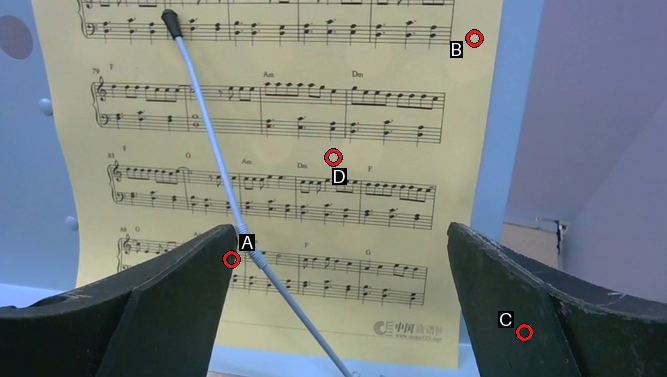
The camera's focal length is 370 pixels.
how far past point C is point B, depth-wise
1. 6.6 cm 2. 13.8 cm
1.
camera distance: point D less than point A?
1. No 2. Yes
1.
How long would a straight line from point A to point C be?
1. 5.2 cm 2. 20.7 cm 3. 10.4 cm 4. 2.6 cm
3.
